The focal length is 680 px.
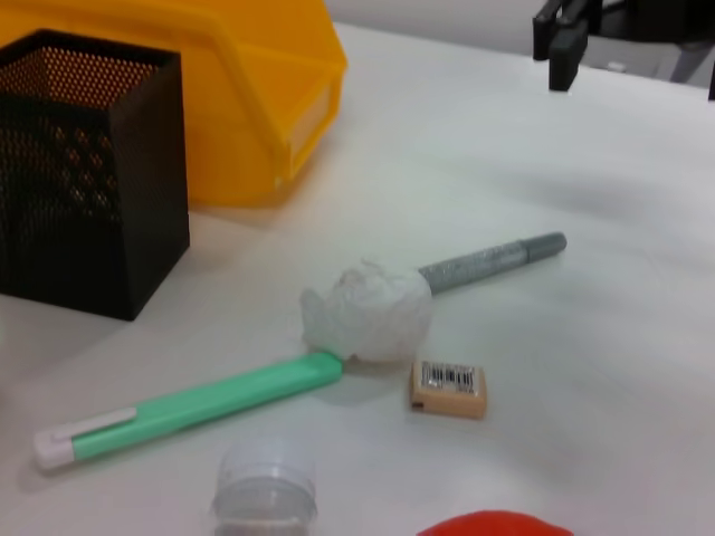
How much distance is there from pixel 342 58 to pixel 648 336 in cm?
26.7

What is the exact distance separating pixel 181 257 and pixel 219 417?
11.8cm

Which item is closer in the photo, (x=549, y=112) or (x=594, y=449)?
(x=594, y=449)

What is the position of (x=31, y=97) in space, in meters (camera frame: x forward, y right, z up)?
(0.267, -0.124, 0.068)

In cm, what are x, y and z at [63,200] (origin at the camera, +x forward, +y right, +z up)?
(29.2, -12.2, 3.0)

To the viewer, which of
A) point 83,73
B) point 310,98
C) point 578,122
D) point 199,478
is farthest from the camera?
point 578,122

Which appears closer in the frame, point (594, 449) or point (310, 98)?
point (594, 449)

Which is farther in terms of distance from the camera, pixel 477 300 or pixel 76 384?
pixel 477 300

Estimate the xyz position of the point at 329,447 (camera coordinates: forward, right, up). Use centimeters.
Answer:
(28.0, -0.9, -7.2)

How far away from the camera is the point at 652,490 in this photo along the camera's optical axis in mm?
280

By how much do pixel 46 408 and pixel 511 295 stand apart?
0.238 m

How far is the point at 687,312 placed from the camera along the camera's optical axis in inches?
15.08

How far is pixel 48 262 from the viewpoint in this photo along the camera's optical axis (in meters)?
0.314

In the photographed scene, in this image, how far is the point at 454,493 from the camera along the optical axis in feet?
0.880

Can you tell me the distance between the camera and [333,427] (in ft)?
0.945

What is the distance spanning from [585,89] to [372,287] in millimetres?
464

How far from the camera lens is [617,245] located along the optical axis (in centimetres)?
43.4

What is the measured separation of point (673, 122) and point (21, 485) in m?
0.589

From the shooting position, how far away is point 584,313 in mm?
372

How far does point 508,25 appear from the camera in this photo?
765 millimetres

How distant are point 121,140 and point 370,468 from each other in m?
0.166

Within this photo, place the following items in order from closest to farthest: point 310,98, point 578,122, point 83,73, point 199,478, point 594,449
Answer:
point 199,478
point 594,449
point 83,73
point 310,98
point 578,122

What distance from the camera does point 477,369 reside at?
0.308 metres
